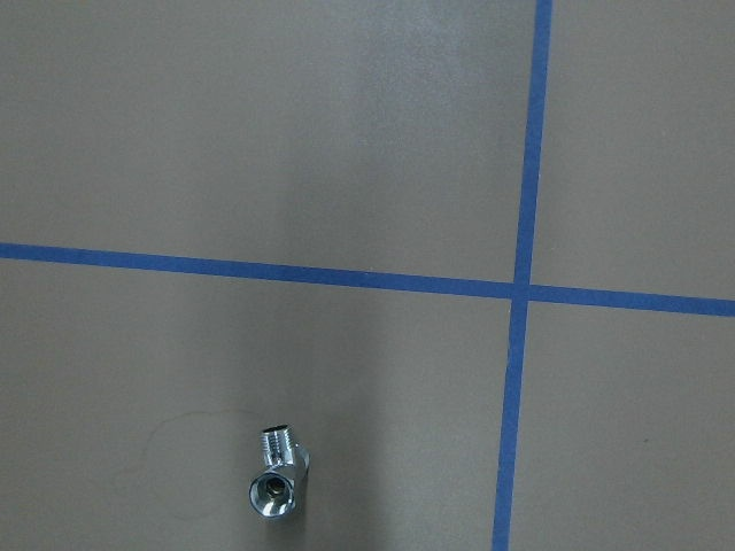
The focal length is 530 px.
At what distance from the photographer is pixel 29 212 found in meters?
0.349

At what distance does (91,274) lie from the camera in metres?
0.346

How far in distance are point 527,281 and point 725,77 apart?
0.172 m

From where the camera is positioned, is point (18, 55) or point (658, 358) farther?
point (18, 55)

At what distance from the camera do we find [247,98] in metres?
0.340

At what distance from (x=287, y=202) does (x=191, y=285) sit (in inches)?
3.23

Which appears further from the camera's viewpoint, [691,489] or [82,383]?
[82,383]

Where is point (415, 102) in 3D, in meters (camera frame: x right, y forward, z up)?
(0.030, 0.333, 0.108)

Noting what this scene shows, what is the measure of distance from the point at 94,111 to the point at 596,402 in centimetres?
37.0

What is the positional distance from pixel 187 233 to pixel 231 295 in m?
0.049

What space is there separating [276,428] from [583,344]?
0.630ft

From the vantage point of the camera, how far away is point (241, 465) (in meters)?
0.338

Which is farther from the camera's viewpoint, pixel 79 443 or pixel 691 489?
pixel 79 443

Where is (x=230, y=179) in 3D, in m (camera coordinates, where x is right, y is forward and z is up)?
(-0.088, 0.341, 0.060)

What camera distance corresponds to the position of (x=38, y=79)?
35.0cm

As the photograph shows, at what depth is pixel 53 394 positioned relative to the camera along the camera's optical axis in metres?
0.347

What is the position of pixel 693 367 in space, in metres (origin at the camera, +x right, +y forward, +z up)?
(0.197, 0.321, -0.057)

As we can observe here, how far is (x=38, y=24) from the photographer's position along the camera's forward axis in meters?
0.350

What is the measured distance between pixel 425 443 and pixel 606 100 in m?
0.240

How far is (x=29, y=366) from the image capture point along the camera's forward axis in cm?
34.8

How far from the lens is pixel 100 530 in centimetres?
34.3
